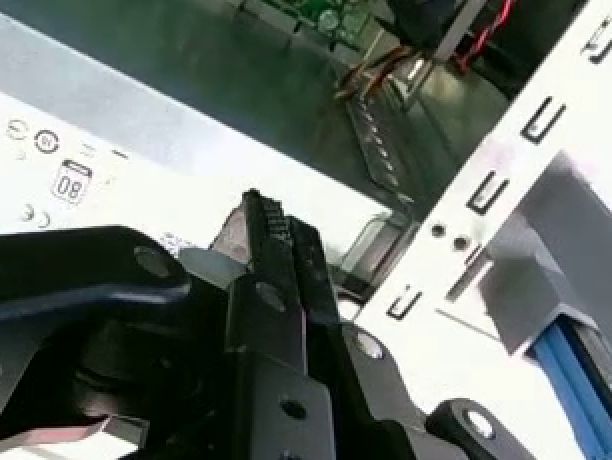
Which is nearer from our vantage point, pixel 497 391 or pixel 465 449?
pixel 465 449

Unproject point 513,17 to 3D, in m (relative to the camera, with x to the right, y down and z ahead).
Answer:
(0.049, -0.051, 0.202)

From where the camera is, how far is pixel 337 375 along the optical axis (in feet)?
0.38

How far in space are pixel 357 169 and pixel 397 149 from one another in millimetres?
38

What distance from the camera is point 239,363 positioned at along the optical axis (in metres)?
0.10

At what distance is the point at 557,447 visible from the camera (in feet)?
1.56

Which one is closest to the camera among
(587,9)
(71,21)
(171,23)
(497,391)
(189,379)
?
(189,379)

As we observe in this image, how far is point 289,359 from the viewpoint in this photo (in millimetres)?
106

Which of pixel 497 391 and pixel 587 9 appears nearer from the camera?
pixel 587 9

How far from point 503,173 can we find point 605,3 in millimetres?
43

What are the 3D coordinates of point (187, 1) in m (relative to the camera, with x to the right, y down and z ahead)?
(-0.047, -0.089, 0.312)

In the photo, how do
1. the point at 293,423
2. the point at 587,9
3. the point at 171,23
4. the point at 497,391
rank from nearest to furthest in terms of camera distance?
the point at 293,423 < the point at 587,9 < the point at 171,23 < the point at 497,391

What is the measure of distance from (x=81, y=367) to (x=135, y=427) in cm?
1.5

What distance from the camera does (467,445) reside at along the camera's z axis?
0.367 feet

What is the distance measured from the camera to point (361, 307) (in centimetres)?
22.4

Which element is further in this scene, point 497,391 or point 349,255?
point 497,391

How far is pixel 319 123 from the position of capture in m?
0.26

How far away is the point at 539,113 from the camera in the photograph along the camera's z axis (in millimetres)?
198

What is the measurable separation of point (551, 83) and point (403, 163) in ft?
0.24

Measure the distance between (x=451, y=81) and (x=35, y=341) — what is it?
8.63 inches

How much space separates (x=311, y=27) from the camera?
34.3 centimetres

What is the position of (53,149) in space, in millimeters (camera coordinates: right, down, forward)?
(-68, -22, 209)

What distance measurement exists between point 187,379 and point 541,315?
30.3cm
